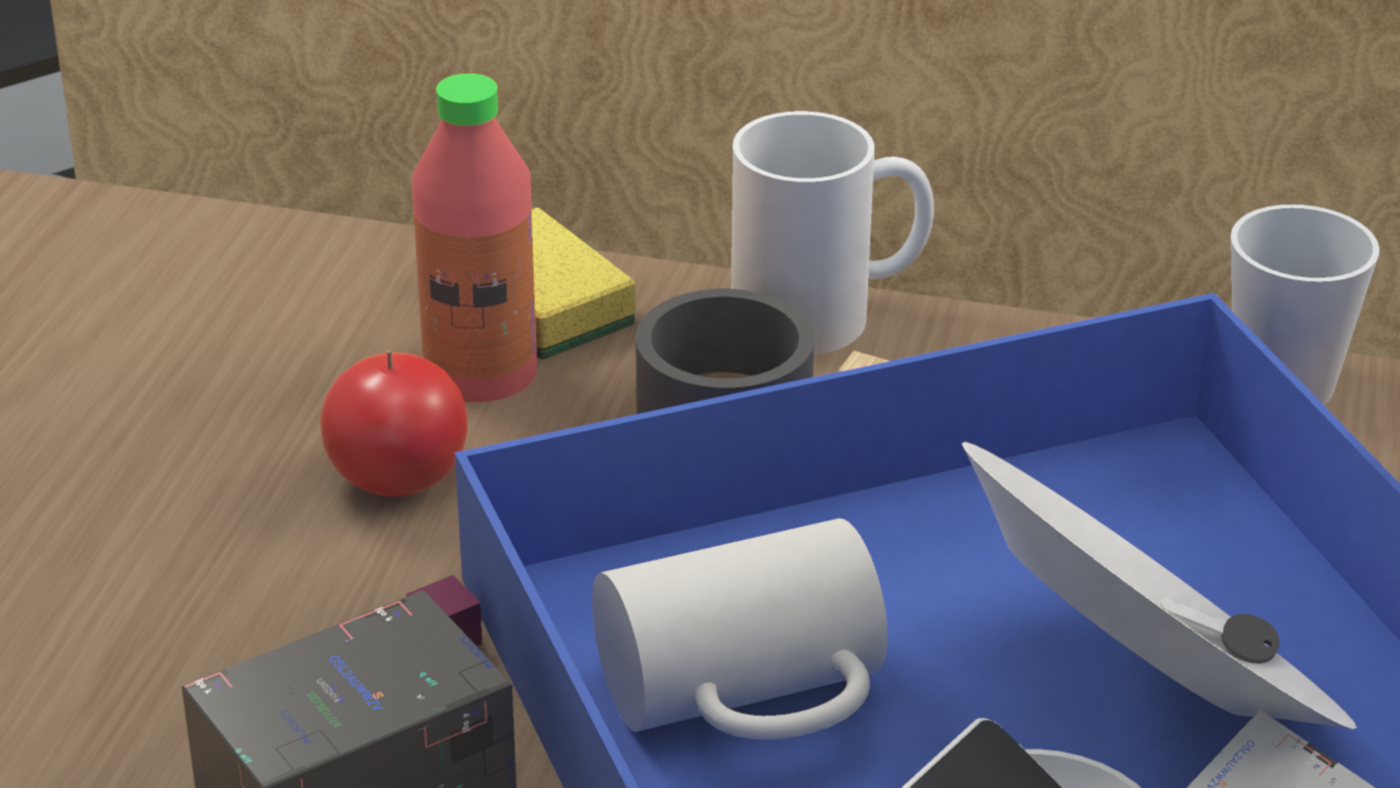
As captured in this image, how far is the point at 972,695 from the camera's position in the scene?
49.52 inches

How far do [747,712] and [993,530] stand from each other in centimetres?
18.2

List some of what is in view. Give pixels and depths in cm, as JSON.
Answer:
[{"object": "plate", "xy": [1133, 607], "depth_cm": 111.2}, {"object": "key", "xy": [1234, 632], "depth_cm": 125.9}]

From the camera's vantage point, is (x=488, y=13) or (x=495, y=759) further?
(x=488, y=13)

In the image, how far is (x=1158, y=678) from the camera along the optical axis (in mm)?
1268

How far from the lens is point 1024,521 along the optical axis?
1.141 meters

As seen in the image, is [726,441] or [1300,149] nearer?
[726,441]

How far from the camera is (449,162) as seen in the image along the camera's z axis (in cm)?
138.3

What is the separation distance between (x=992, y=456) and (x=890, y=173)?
26.9 centimetres

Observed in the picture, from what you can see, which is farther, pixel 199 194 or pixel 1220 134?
pixel 199 194

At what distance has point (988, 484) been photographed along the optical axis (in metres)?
1.164

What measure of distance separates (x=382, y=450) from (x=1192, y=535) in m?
0.397

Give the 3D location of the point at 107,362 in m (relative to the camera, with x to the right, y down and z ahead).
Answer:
(-0.317, -0.017, 1.481)

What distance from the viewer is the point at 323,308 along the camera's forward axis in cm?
152.5

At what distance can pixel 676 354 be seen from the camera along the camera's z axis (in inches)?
57.39

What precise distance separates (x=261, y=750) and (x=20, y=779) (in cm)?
14.5

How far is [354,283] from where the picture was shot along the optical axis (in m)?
1.547

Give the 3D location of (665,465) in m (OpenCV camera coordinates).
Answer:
(-0.017, 0.034, 1.331)
